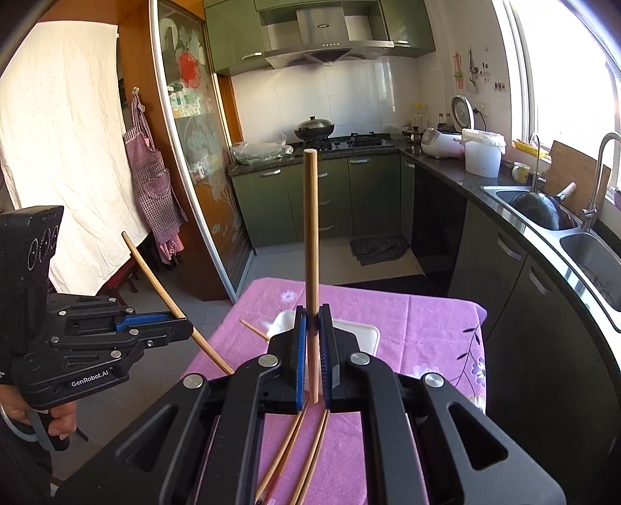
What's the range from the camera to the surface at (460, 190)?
84.3 cm.
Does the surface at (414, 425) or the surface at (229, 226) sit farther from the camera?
The surface at (229, 226).
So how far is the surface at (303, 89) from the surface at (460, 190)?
166.4 cm.
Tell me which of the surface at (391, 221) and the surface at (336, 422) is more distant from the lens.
The surface at (391, 221).
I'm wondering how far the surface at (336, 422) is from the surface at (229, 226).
158.3 cm.
